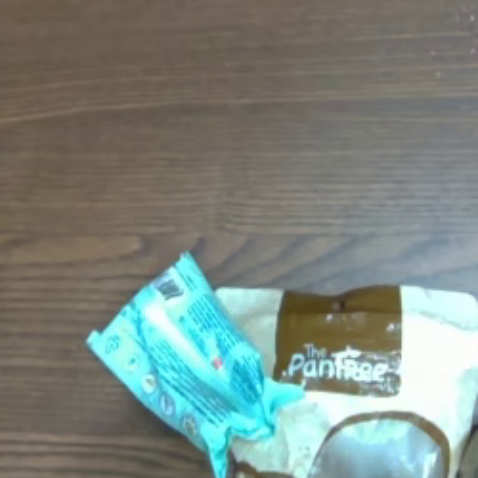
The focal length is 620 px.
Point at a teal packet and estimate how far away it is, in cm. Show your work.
Pixel: (173, 348)
Edges: (153, 411), (239, 332)
Apparent size = √((239 − 153)² + (411 − 332)²) = 117 px
True size ≈ 6.4 cm
Distance from the camera = focal length × true size / apparent size = 620 × 6.4 / 117 = 33.9 cm
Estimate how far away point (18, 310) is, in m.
0.388
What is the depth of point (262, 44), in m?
0.408
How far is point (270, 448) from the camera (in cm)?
32.8
